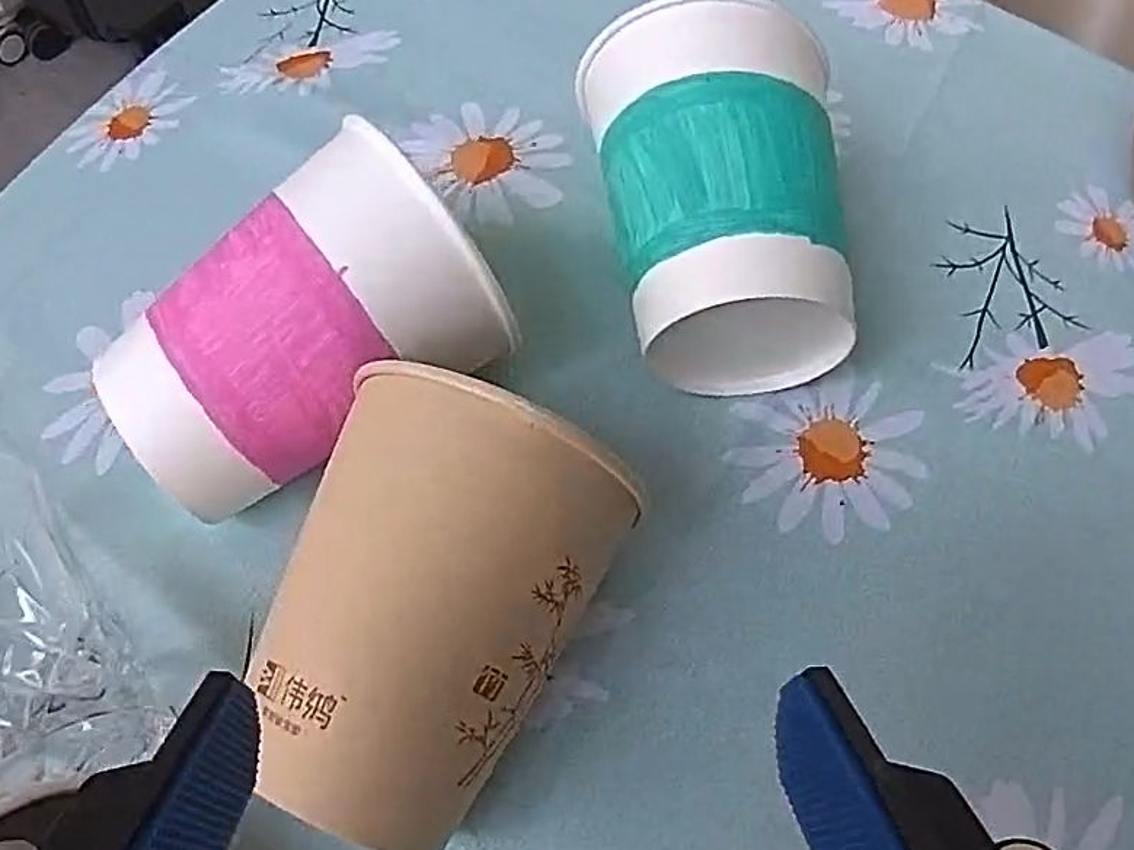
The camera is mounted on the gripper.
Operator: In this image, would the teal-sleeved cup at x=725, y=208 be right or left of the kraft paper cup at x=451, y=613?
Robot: right
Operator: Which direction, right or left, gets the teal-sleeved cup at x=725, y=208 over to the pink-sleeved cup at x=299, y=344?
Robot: left
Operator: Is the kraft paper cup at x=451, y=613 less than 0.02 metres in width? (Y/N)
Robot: N
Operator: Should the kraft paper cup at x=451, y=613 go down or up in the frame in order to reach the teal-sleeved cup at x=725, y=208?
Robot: up
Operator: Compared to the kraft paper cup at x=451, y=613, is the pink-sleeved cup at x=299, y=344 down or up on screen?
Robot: up
